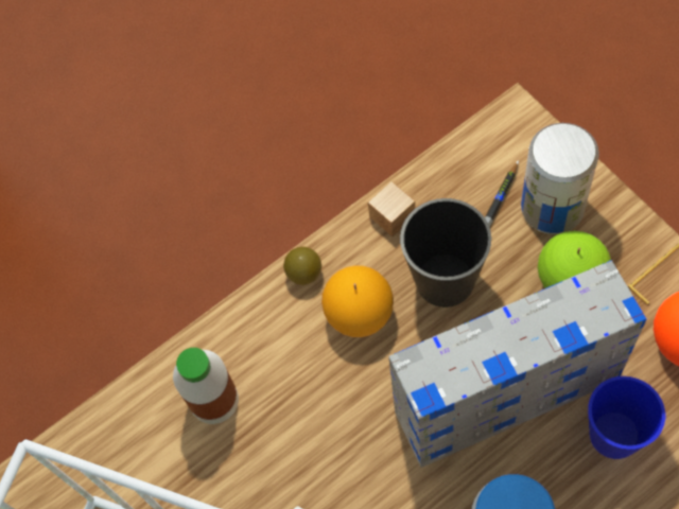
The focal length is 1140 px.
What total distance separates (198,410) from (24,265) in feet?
3.252

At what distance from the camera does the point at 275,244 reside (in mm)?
1962

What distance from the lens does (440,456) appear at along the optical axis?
1.089m

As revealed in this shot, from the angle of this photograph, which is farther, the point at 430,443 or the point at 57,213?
the point at 57,213

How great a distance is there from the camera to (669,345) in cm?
107.6

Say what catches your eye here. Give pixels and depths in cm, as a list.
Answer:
- pencil [501, 194]: 120.3 cm
- bottle [205, 385]: 105.0 cm
- ball [302, 265]: 115.3 cm
- hex key [648, 270]: 116.0 cm

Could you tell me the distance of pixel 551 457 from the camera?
1.091 meters

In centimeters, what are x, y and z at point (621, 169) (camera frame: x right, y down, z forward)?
(48.6, -14.7, 197.1)

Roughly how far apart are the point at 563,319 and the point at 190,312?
1.048 metres

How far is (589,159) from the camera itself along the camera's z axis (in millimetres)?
1084

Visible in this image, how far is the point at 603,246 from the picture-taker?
3.673 ft

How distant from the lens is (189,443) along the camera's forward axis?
112.4 cm

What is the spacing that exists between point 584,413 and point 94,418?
1.593 ft

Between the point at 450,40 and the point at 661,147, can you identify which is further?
the point at 450,40

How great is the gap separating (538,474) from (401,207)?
30.1 cm

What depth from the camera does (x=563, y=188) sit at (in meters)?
1.090

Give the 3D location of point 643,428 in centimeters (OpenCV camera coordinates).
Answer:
(28.6, 16.4, 107.4)
